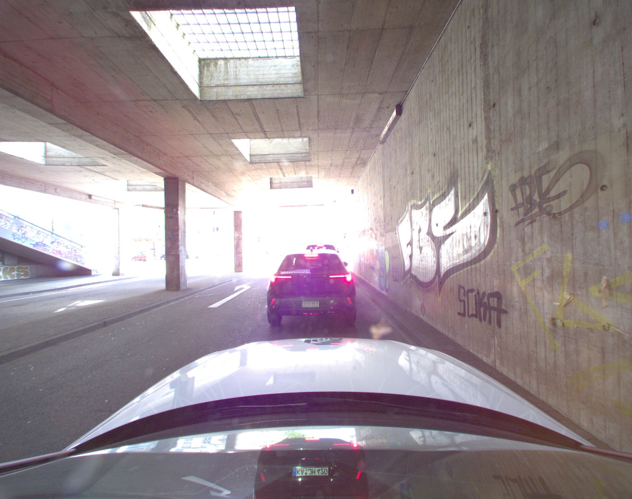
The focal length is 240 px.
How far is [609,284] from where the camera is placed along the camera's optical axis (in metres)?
1.68

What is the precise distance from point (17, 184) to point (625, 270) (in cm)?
1795

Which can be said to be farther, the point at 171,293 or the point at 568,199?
the point at 171,293

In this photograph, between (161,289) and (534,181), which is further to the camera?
(161,289)

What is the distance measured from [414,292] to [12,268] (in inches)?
807

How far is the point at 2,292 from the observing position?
9.59 meters

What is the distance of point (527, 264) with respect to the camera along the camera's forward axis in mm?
2326

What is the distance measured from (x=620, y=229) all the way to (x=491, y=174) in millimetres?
1372

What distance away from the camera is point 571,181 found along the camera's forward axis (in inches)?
75.8

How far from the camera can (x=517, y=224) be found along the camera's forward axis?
95.5 inches

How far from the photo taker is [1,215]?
10354 millimetres

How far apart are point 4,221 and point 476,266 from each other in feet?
62.3

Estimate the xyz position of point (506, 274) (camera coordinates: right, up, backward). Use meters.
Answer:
(2.03, -0.29, -2.58)

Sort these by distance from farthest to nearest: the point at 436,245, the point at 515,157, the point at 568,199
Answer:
the point at 436,245 → the point at 515,157 → the point at 568,199

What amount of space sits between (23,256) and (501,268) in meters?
21.4

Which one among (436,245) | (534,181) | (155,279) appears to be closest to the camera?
(534,181)

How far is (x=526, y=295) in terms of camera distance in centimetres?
236

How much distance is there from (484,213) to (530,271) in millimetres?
888

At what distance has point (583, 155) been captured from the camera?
182 cm

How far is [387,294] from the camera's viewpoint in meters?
7.17

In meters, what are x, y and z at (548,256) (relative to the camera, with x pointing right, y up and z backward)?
(2.05, -0.08, -2.13)

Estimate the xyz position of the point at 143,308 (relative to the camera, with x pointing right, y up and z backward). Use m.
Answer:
(-4.52, -1.51, -6.03)

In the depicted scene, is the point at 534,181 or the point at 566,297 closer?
the point at 566,297
